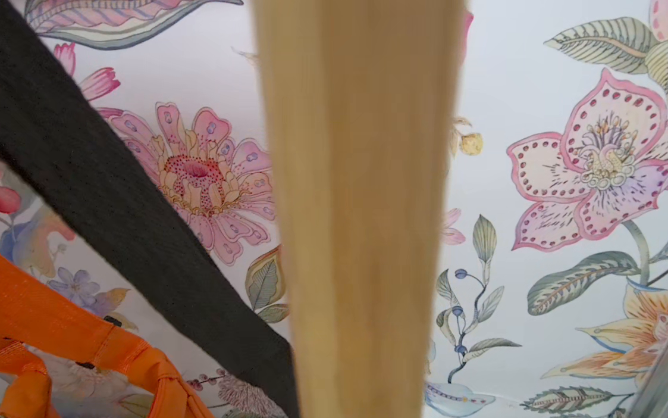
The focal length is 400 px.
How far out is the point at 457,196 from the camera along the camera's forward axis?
34.8 cm

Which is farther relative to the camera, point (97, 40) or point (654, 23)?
point (97, 40)

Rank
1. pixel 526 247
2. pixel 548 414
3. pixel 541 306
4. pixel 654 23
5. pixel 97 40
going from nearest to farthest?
pixel 654 23, pixel 97 40, pixel 526 247, pixel 541 306, pixel 548 414

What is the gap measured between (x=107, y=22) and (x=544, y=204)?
1.210 ft

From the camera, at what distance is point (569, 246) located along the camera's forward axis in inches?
14.13

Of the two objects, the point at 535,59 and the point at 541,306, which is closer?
the point at 535,59

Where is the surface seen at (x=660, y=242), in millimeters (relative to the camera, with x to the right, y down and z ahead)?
(300, 29, 345)

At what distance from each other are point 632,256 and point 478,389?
22.2cm

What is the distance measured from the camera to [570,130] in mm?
312

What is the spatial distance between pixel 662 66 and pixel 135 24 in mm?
382

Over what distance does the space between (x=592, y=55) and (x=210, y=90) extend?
28.5 cm

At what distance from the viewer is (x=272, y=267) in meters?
0.40

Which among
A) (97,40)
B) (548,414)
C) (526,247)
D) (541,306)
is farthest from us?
(548,414)

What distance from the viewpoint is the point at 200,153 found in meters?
0.35

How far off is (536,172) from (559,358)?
0.740ft

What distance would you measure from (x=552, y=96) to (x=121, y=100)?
33.6 cm

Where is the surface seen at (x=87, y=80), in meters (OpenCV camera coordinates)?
(-0.188, -0.090, 0.329)

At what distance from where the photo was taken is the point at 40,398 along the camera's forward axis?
310 mm

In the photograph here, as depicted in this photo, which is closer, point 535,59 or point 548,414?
point 535,59

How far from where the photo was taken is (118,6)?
303 mm

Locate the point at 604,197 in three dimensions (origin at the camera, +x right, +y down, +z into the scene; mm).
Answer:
(235, -9, 334)

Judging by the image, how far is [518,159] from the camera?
0.33 metres

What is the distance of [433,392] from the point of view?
47.2cm
